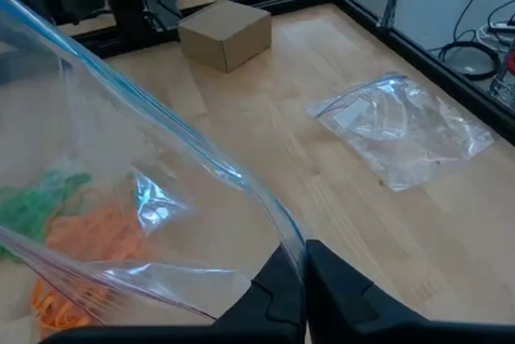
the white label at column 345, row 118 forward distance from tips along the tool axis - 333 mm.
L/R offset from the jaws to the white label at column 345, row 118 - Right: 84 mm.
